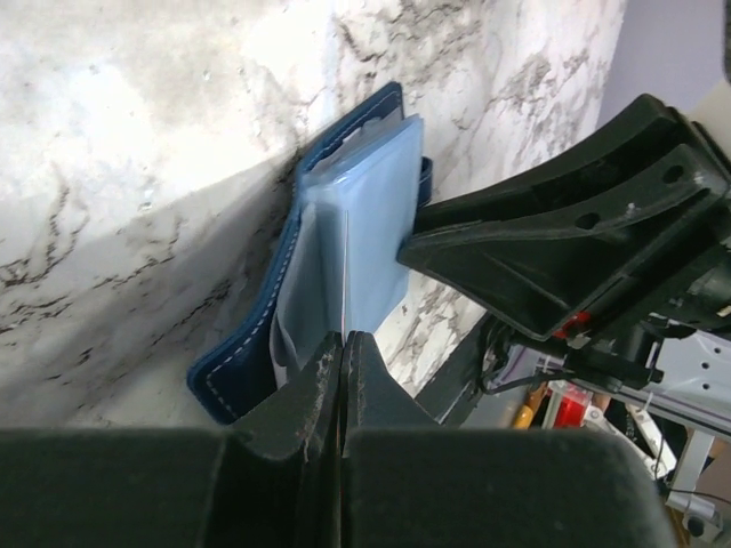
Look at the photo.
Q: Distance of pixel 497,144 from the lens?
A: 34 centimetres
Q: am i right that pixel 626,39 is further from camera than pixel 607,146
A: Yes
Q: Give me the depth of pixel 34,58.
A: 10 centimetres
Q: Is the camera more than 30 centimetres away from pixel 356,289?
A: No
